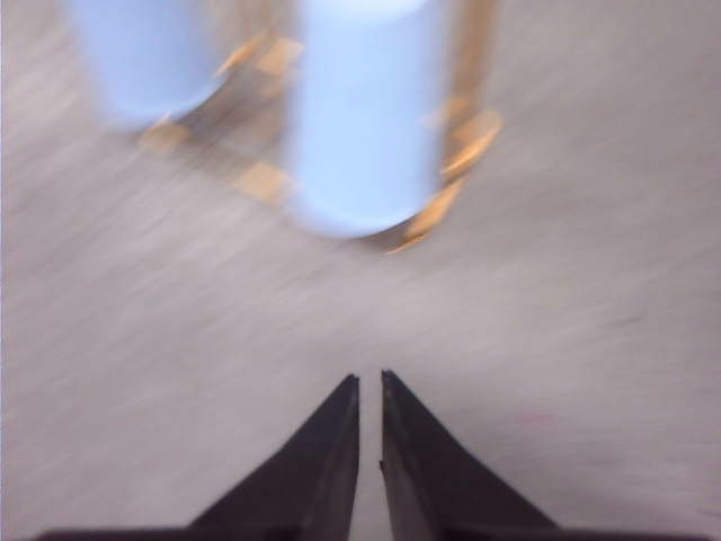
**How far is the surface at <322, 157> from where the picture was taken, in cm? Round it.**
25

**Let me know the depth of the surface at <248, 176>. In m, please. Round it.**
0.36

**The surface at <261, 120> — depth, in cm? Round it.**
40

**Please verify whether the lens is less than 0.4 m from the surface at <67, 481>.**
Yes.

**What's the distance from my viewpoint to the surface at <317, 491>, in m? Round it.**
0.07

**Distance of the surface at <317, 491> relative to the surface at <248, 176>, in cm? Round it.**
32

